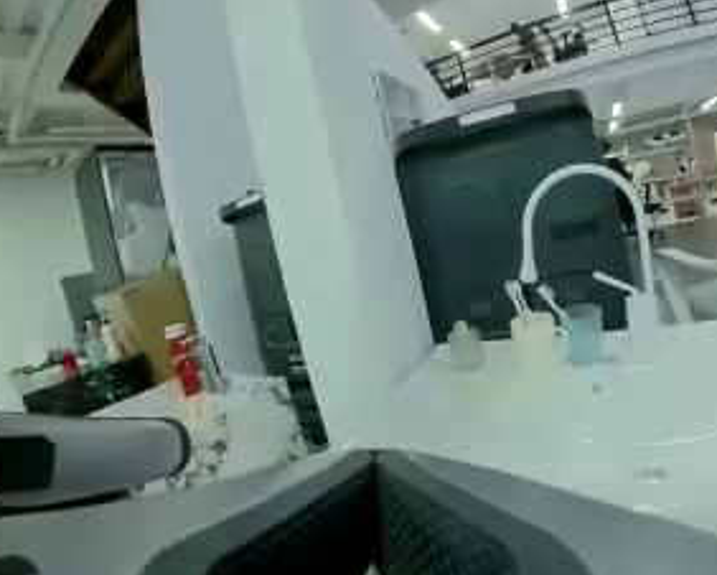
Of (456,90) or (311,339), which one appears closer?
(311,339)

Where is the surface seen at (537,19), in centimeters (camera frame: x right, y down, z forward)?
(265.0, -402.7, 463.5)

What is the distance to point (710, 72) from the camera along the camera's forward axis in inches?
140.04

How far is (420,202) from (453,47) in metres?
6.034

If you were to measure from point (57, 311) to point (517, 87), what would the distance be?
21.003ft

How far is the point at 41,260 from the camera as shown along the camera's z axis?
3.163m

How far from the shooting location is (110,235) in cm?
208.0

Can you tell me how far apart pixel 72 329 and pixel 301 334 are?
3.636 metres

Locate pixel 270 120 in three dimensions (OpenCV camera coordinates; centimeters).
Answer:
(-18.9, -35.0, 76.3)

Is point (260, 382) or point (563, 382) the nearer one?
point (563, 382)

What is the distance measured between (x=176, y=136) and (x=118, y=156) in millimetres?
992

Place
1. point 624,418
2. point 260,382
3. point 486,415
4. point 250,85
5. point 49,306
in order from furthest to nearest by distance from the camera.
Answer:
point 49,306 → point 260,382 → point 250,85 → point 486,415 → point 624,418

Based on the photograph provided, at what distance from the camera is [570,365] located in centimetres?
64.1

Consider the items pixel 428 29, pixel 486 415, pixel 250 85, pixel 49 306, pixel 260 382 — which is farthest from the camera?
pixel 428 29

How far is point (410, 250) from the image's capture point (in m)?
0.913

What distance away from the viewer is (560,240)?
0.820m

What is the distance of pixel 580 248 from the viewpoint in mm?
808

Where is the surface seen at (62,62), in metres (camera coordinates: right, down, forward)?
(-1.996, -1.455, 1.976)

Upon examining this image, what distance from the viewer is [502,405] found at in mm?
592

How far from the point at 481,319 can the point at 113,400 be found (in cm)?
139.1

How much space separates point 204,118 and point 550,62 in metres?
5.411

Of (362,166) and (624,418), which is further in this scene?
(362,166)

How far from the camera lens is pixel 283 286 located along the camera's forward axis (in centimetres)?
130.6
